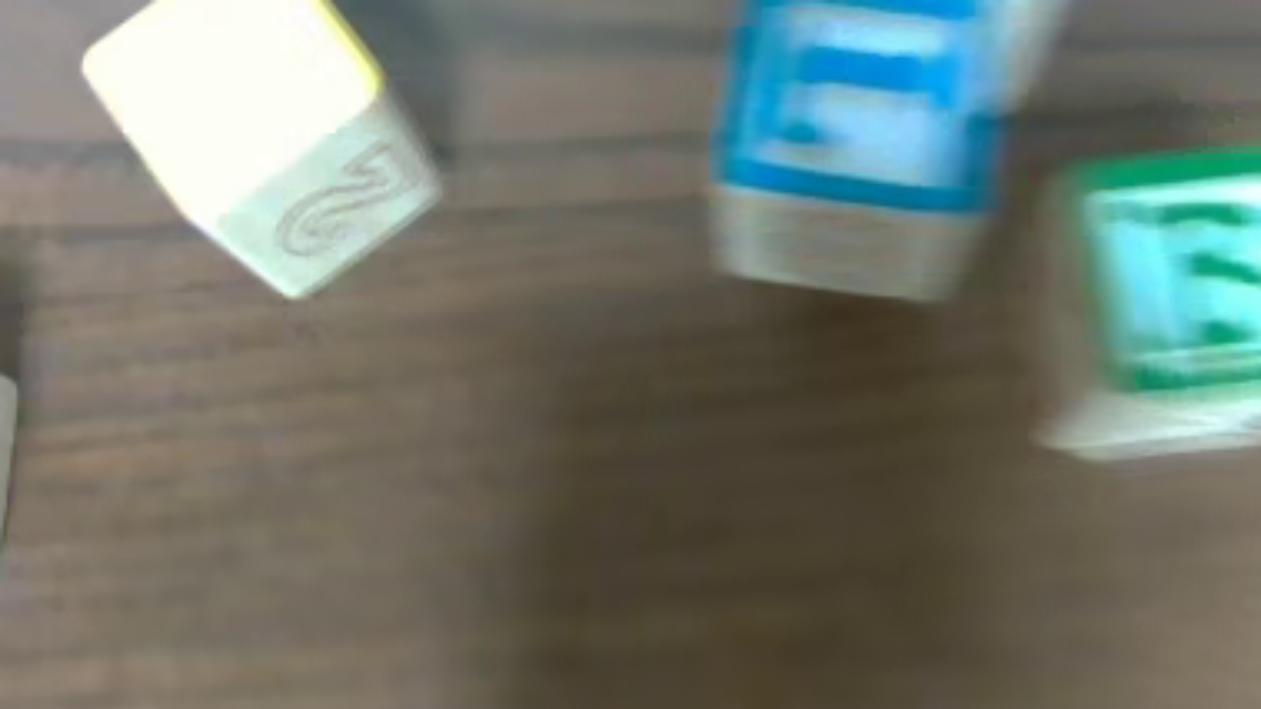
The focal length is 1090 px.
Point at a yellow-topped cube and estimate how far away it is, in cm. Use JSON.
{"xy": [257, 111], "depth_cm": 13.5}
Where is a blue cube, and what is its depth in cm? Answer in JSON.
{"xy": [863, 94], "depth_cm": 13.1}
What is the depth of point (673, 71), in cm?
16.6
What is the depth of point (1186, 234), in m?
0.13
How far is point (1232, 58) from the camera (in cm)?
16.2
